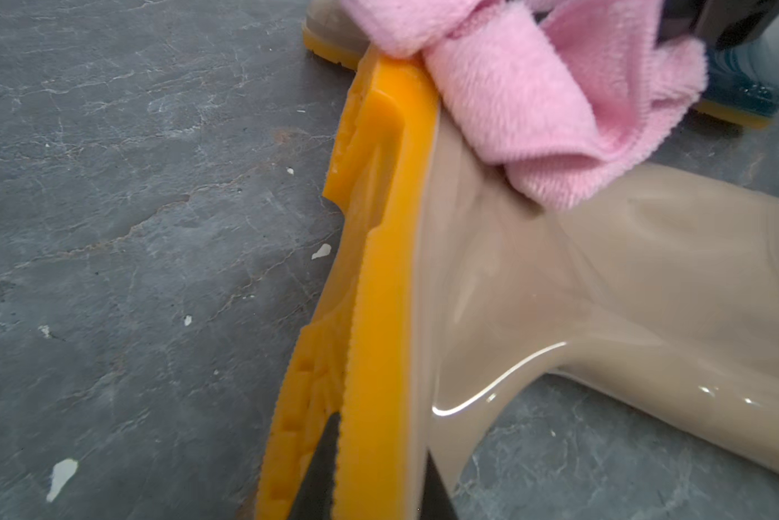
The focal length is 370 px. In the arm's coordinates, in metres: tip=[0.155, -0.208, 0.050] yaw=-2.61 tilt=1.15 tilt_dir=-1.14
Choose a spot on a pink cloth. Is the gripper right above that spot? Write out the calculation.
Pink cloth: pixel (508, 66)
Where the gripper would land: (341, 457)
Offset right in the picture ≈ 0.039 m
Offset up in the picture ≈ 0.099 m
Picture right, in the arm's axes = (cos(yaw), sin(yaw)) = (cos(-2.61), sin(-2.61)) = (-0.862, -0.507)
Picture up, in the arm's axes = (-sin(yaw), cos(yaw)) = (0.507, -0.862)
Move = offset right × picture right + offset up × picture up = 0.039 × (-0.862, -0.507) + 0.099 × (0.507, -0.862) = (0.017, -0.105) m
Target = tip + move = (0.155, -0.208) + (0.017, -0.105) = (0.172, -0.313) m
Length of the move = √(0.017² + (-0.105)²) = 0.106 m
Lined up (within 0.02 m)? 0.106 ≥ 0.02, so no
